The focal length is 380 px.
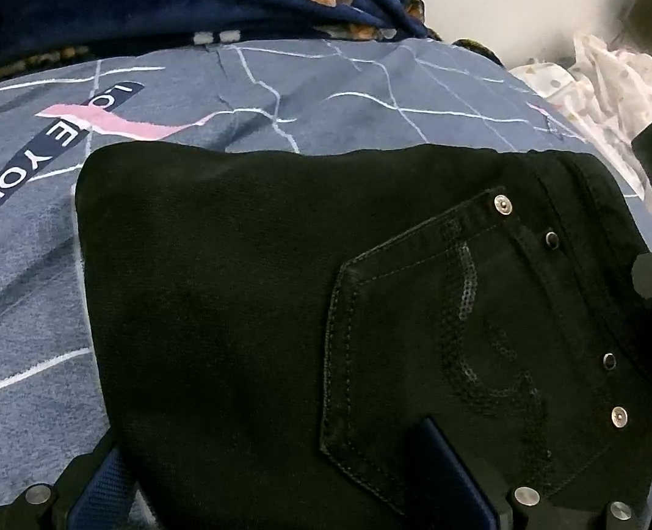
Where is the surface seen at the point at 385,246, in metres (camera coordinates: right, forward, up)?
(0.021, 0.131, 0.007)

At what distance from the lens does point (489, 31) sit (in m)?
0.716

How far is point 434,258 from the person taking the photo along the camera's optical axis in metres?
0.133

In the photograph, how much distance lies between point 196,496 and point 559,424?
12.9 centimetres

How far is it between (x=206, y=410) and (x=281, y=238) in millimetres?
58

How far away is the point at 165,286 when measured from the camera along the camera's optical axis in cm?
10.4

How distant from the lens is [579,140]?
48.5 cm

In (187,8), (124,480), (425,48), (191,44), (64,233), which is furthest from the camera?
(425,48)

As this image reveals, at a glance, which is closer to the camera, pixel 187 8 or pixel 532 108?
pixel 187 8

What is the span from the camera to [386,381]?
4.33 inches

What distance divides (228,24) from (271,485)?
1.173 feet

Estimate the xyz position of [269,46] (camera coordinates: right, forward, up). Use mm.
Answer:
(-46, 309, 207)

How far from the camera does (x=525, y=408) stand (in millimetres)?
114

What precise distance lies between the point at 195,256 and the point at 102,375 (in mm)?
48

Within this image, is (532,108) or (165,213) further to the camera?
(532,108)

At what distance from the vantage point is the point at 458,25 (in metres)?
0.661

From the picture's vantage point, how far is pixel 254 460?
9.2 centimetres

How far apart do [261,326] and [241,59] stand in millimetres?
260

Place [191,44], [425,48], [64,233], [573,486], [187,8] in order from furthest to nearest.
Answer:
[425,48], [191,44], [187,8], [64,233], [573,486]

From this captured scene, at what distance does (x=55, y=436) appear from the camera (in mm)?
89

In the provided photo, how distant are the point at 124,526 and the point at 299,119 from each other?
22.9 centimetres

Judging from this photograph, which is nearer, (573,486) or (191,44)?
(573,486)

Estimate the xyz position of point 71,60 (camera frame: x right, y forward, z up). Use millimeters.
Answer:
(-197, 221, 178)
